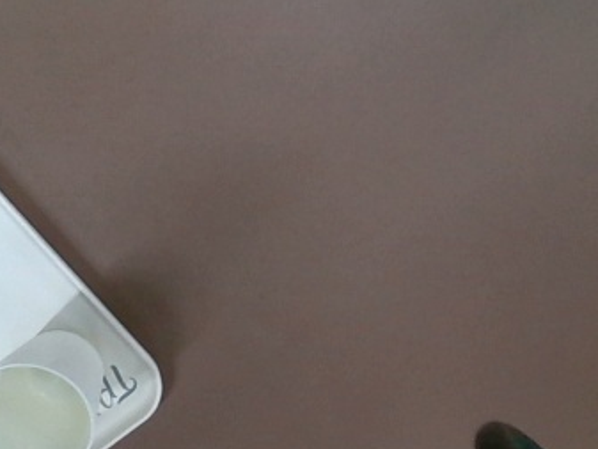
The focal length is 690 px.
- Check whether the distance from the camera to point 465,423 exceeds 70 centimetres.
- Nope
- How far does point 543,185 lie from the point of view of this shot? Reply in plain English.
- That's 46.1 centimetres.
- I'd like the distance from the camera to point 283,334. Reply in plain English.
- I'd estimate 46.9 centimetres.
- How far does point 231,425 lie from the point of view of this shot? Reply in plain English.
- Point 231,425 sits about 48.1 centimetres away.
